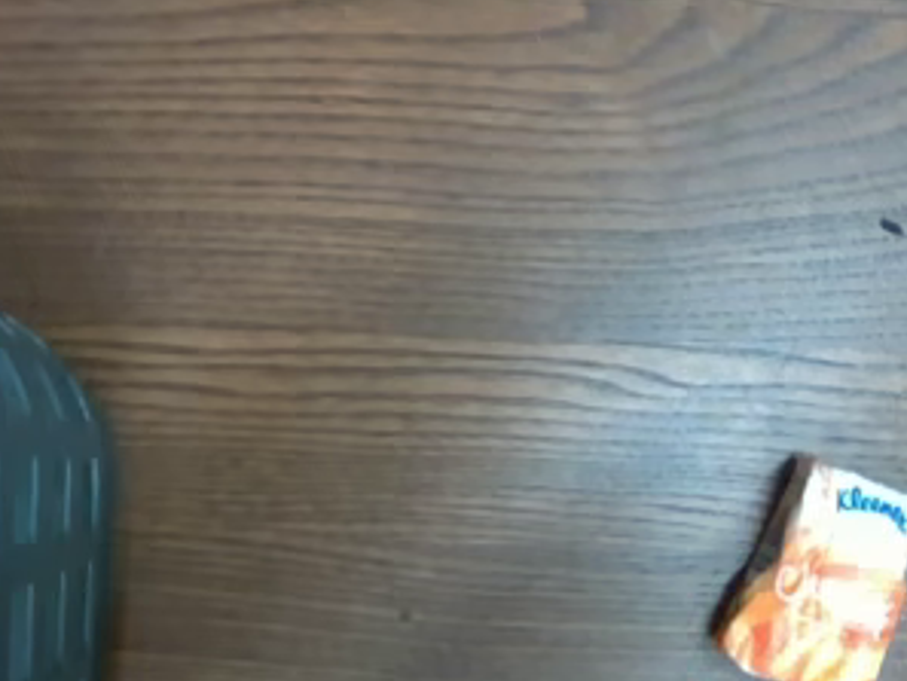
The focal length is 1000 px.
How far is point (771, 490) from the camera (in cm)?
35.4
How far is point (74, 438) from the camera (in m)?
0.288
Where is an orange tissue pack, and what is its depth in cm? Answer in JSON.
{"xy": [826, 581], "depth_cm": 32.3}
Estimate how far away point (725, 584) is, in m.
0.354
